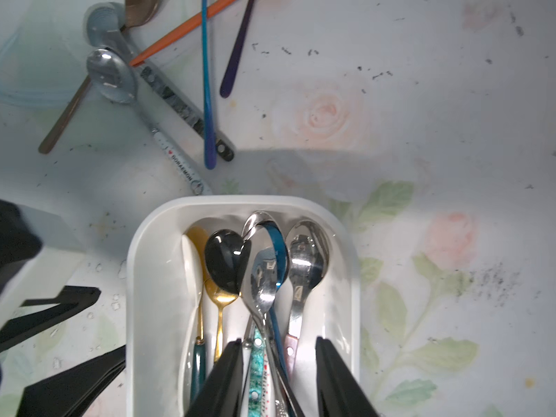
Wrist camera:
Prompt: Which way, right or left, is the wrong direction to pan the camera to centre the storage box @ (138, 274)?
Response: right

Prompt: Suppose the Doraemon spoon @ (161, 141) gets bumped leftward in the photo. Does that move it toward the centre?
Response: no

